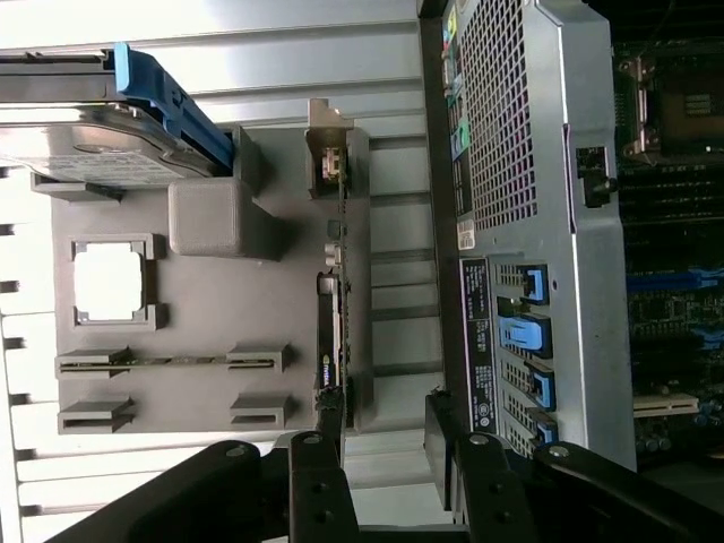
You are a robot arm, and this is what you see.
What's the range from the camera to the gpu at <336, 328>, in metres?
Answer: That's 0.233 metres.
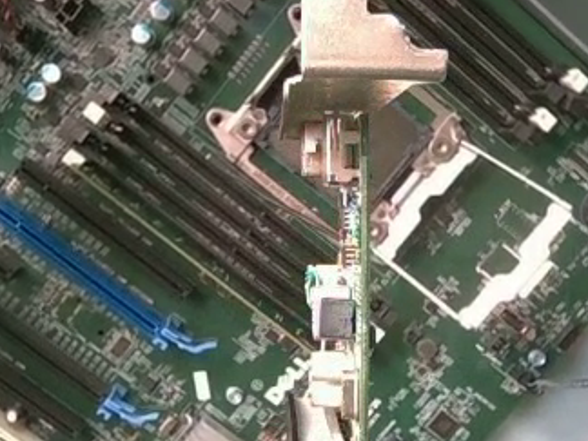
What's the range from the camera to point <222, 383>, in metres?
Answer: That's 0.322 metres.
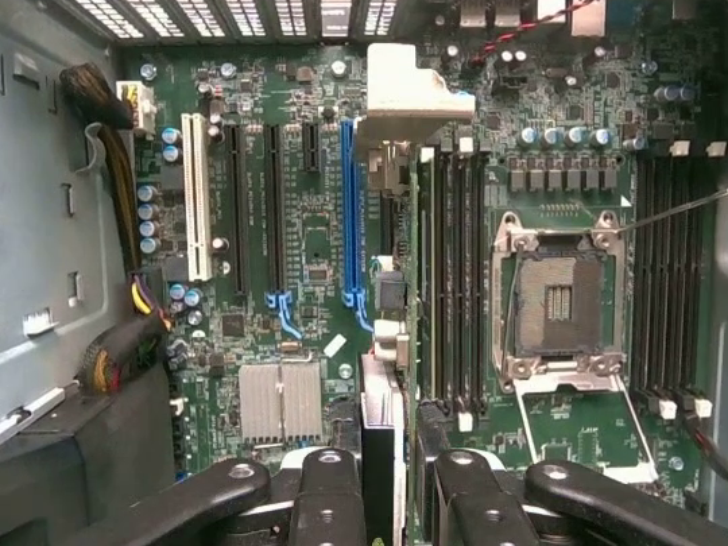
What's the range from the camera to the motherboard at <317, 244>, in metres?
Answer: That's 0.290 metres.
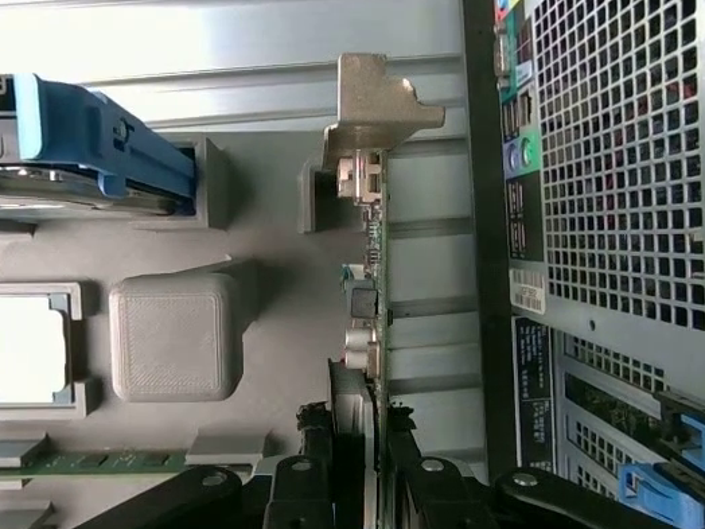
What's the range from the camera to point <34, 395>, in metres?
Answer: That's 0.238 metres.
